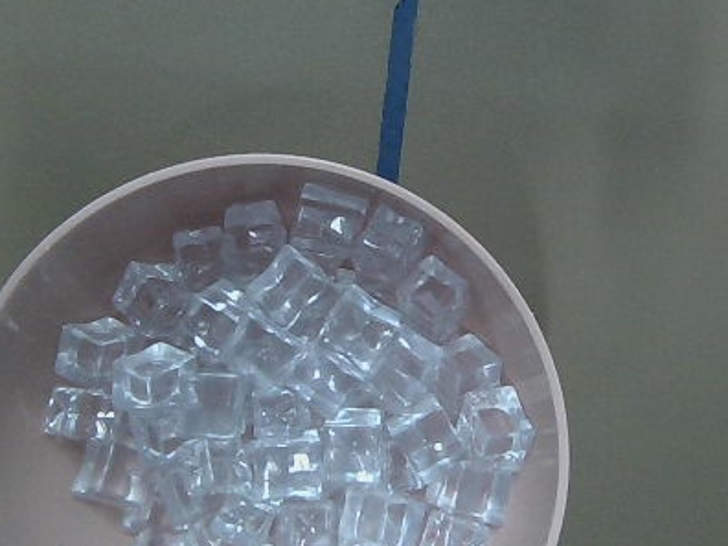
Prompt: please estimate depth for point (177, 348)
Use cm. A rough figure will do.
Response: Roughly 33 cm.

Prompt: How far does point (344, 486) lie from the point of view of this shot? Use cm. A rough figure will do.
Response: Roughly 33 cm.

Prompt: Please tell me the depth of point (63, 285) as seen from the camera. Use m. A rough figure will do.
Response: Roughly 0.31 m.

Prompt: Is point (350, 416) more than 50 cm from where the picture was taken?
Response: No.

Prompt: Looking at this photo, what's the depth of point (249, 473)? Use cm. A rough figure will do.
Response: Roughly 33 cm.

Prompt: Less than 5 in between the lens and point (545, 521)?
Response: No.

